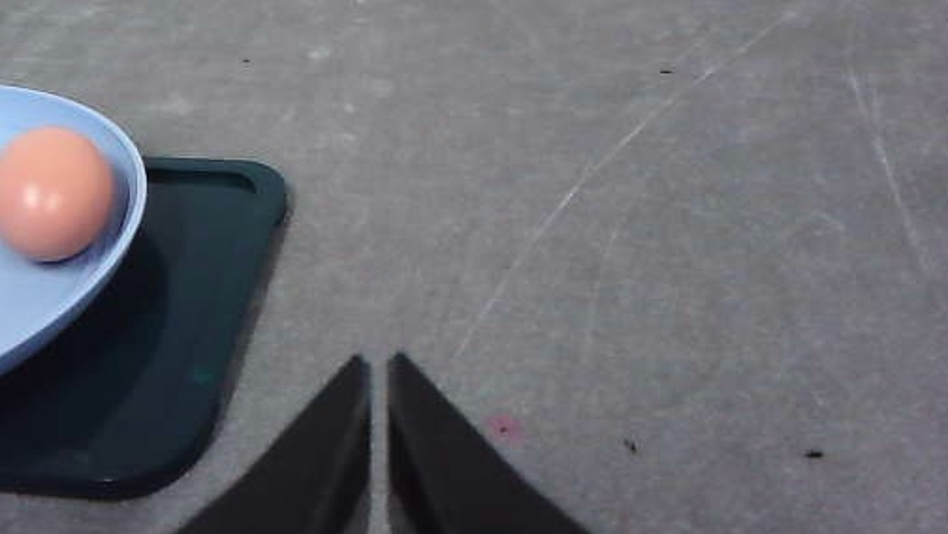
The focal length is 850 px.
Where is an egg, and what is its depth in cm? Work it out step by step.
Position in the image: (47, 198)
Edge pixels: (2, 239), (95, 146)
Size in pixels = sqrt((95 - 2)^2 + (239 - 146)^2) = 132 px
Actual size: about 4.5 cm
Distance from the camera = focal length * actual size / size in pixels = 850 * 4.5 / 132 = 29.0 cm
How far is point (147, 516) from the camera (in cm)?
23.5
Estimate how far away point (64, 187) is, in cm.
29.5
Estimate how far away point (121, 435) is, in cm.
25.1
